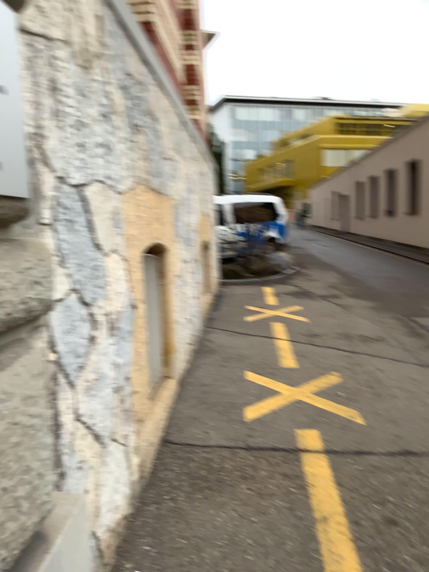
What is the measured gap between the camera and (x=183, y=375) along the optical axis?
3.99 meters

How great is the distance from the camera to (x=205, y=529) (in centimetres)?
212

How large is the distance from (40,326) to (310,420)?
2.45 metres

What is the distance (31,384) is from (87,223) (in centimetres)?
78

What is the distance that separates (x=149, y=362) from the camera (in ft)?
9.48

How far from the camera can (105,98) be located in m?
1.94

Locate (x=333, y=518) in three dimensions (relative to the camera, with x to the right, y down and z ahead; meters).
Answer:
(0.55, 1.11, 2.19)

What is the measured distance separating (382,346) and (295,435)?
7.25 feet

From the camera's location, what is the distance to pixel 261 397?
11.9 ft

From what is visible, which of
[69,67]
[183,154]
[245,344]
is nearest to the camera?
[69,67]

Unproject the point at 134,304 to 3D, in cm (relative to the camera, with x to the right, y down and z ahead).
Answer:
(-41, 12, 241)

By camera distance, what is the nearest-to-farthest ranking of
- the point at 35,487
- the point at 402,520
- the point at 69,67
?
the point at 35,487
the point at 69,67
the point at 402,520

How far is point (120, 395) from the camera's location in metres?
2.06

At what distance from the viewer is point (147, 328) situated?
295 centimetres

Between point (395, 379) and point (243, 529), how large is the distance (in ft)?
7.51

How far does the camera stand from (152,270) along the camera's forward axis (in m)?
3.14

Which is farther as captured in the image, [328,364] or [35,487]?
[328,364]

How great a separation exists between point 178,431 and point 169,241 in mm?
1290

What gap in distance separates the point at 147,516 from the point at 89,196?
1488 mm

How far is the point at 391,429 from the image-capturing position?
3072 mm

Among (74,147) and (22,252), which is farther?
(74,147)

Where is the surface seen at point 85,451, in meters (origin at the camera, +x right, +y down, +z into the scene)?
(-0.45, 0.60, 1.64)

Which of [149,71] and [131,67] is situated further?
[149,71]
